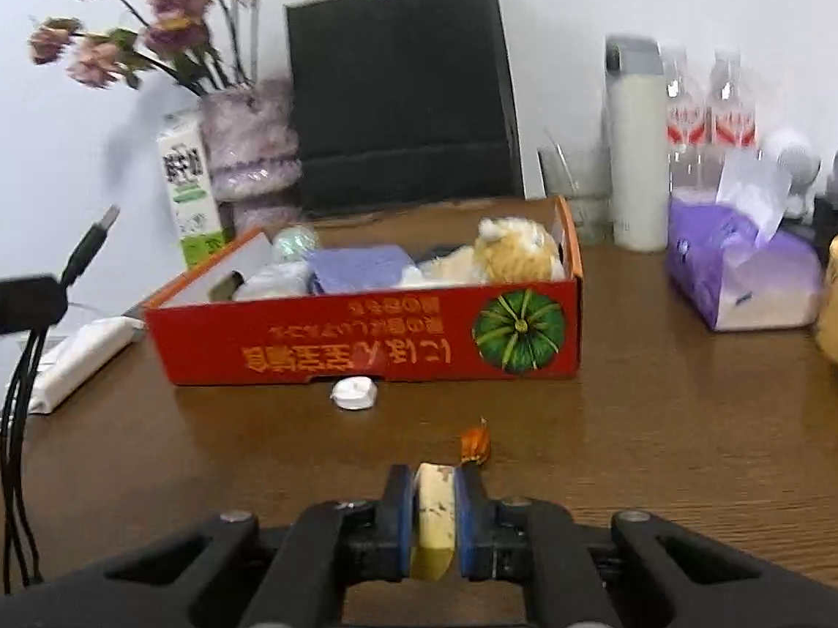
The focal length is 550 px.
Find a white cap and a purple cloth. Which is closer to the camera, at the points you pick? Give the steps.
White cap: at (355, 394), depth: about 35.2 cm
Purple cloth: at (362, 268), depth: about 49.6 cm
Comparison: 35.2 < 49.6
Closer: white cap
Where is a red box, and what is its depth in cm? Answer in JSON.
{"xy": [373, 341], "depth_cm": 36.0}
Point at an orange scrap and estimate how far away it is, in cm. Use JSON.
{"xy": [476, 443], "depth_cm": 28.5}
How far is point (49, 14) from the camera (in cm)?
69.1
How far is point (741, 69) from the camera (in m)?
0.517
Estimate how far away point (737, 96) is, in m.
0.521
